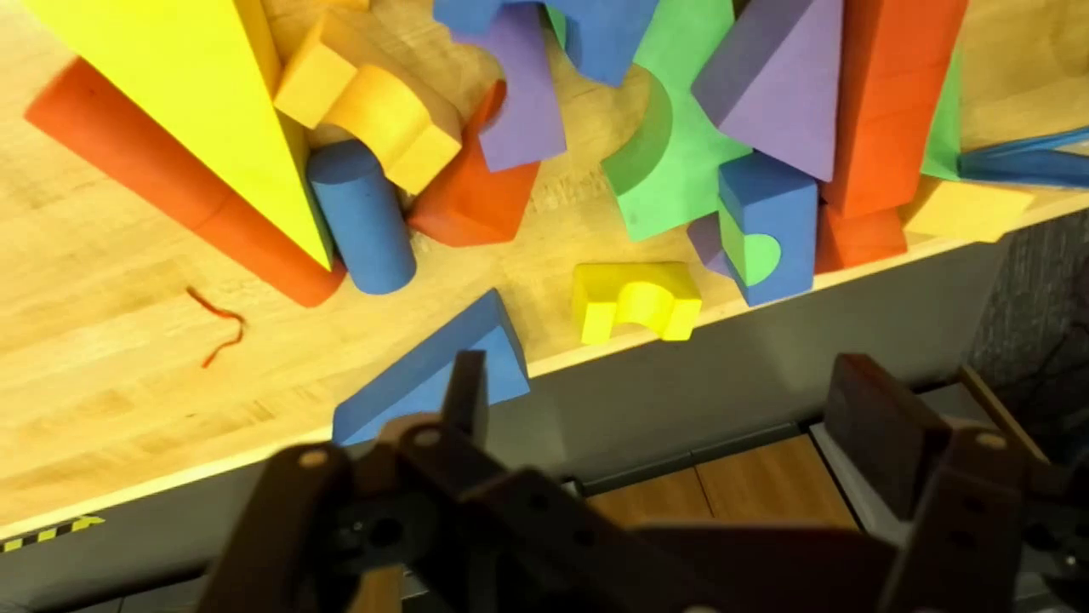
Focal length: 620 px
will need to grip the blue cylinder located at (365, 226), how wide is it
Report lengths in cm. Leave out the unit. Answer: 3.6
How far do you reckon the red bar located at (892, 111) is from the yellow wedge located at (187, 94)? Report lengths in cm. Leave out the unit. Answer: 29.6
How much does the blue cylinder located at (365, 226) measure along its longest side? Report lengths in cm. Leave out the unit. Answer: 8.0
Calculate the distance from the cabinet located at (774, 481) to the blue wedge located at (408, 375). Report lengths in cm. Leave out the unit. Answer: 211.3
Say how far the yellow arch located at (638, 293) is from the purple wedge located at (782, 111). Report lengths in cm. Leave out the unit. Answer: 16.0
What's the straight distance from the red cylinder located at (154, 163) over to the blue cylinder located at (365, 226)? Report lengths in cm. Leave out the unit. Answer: 9.1
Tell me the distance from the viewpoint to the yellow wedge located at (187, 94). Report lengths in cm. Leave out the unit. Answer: 25.1
